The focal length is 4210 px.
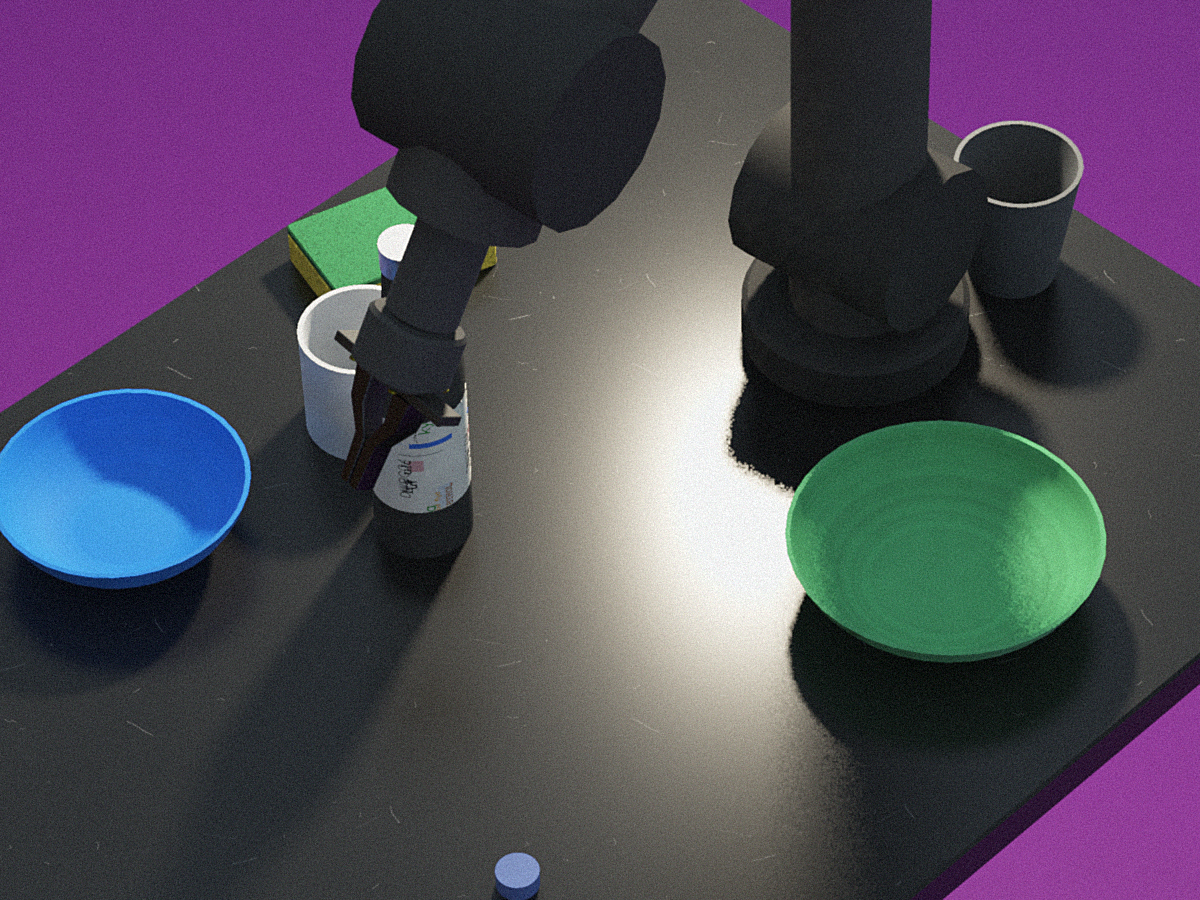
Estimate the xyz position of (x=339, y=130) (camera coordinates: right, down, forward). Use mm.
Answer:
(-256, -314, 4132)

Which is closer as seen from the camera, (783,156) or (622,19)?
(622,19)

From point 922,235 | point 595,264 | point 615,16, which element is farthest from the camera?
point 595,264

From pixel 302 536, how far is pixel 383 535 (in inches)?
2.01

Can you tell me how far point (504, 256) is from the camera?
8.875 feet

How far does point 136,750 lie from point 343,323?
0.32 metres

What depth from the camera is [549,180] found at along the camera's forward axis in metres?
2.09

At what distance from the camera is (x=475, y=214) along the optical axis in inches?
83.51

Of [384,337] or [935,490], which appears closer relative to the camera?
[384,337]

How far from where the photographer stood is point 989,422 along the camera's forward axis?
8.506ft

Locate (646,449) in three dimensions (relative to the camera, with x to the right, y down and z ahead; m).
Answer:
(0.029, 0.000, 2.582)

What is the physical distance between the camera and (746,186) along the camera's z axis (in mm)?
2555

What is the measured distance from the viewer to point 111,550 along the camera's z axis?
8.287 ft

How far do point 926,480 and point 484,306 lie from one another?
322 mm

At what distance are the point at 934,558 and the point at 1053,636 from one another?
9.0 cm

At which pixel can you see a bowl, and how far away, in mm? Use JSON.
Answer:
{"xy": [122, 487], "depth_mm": 2562}

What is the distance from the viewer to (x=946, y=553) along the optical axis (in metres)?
2.51

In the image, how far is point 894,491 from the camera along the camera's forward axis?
2.53 metres
